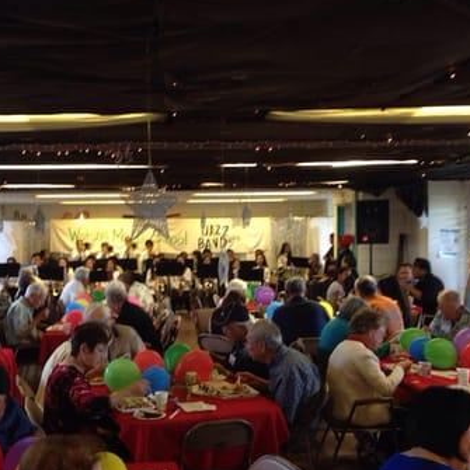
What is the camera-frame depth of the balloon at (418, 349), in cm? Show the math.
Edges: (418, 336), (418, 361)
Real size parallel to the image plane ~ 20.0 cm
Size in the image = 361 - 336 = 25 px
Focal length ~ 600 px
Distance = focal length * real size / size in the image = 600 * 20.0 / 25 = 480.0 cm
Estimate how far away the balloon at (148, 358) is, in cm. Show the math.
Edges: (133, 362), (161, 355)
Real size parallel to the image plane ~ 20.3 cm
Size in the image = sqrt((161 - 133)**2 + (362 - 355)**2) = 29 px
Distance = focal length * real size / size in the image = 600 * 20.3 / 29 = 420.0 cm
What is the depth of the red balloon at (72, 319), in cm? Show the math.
Edges: (62, 319), (83, 319)
Real size parallel to the image plane ~ 24.1 cm
Size in the image = 83 - 62 = 21 px
Distance = focal length * real size / size in the image = 600 * 24.1 / 21 = 688.6 cm
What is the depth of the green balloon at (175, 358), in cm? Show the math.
Edges: (187, 344), (167, 370)
Real size parallel to the image plane ~ 24.9 cm
Size in the image = sqrt((187 - 167)**2 + (370 - 344)**2) = 33 px
Distance = focal length * real size / size in the image = 600 * 24.9 / 33 = 452.7 cm
